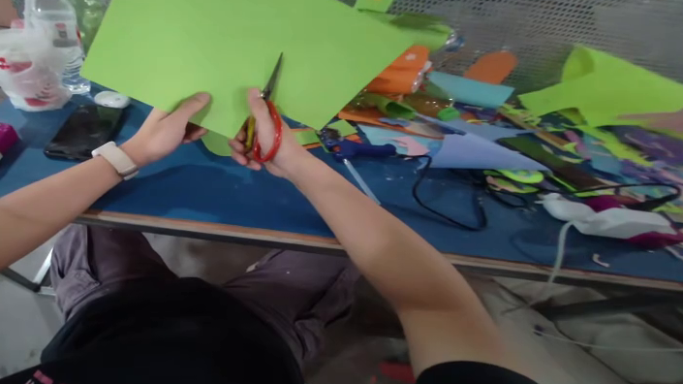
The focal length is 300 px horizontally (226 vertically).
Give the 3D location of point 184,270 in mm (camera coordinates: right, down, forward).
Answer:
(-557, 407, 1048)

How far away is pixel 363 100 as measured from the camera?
2.298 ft

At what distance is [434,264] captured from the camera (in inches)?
15.58

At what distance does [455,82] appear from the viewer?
30.30 inches

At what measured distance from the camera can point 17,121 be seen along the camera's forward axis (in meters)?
0.317

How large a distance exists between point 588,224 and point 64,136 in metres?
0.756

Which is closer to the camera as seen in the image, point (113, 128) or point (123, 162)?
point (123, 162)

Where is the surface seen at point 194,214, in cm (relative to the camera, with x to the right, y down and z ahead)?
(-17.1, 3.9, 35.0)

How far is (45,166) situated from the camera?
0.284 m

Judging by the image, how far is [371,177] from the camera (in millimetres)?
546

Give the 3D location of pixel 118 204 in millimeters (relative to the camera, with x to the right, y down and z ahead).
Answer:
(-261, 21, 308)

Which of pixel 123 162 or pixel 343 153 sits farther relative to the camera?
pixel 343 153

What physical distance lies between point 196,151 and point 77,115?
0.737 ft

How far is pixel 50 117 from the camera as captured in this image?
346mm

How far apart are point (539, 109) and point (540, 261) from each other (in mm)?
550

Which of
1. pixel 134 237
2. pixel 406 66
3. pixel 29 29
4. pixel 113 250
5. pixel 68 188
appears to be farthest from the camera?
pixel 406 66

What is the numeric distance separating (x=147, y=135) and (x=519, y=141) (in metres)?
0.834

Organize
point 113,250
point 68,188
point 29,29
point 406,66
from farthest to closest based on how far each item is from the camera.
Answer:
point 406,66 → point 113,250 → point 29,29 → point 68,188

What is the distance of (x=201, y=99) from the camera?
309mm

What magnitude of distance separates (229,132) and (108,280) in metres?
0.413

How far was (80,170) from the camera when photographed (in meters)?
0.241

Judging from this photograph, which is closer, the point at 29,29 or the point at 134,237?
the point at 29,29

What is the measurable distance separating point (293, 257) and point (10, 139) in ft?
1.989
